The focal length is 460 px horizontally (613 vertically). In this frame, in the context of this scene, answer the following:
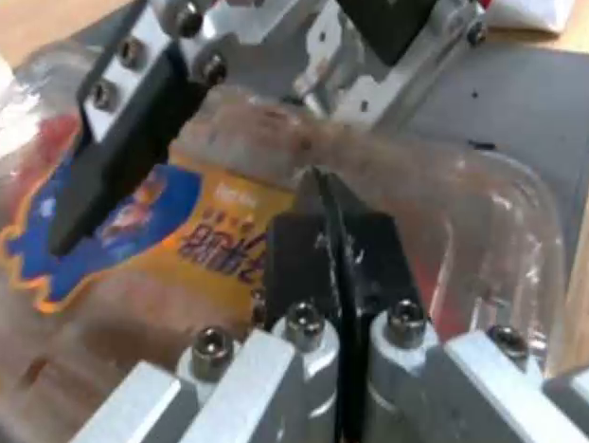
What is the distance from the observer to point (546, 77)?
0.23 meters

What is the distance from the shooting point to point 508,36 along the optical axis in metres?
0.27

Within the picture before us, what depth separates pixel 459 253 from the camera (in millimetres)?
174

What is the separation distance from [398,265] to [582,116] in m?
0.15

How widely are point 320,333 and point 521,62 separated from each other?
20.9 centimetres

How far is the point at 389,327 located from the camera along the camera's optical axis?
9.1cm

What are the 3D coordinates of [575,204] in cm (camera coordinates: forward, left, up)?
(17.4, -10.5, 0.5)

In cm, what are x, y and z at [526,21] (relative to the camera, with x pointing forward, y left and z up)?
(26.0, -13.1, 8.5)

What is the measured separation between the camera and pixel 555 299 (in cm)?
14.8

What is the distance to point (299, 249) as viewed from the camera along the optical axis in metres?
0.12

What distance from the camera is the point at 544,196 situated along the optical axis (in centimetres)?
17.8

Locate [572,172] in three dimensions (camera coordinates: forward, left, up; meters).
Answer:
(0.186, -0.112, 0.015)

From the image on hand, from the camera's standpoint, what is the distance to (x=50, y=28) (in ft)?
1.37

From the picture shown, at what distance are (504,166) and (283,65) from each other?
0.14 meters

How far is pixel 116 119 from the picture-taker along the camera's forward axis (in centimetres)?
12.8
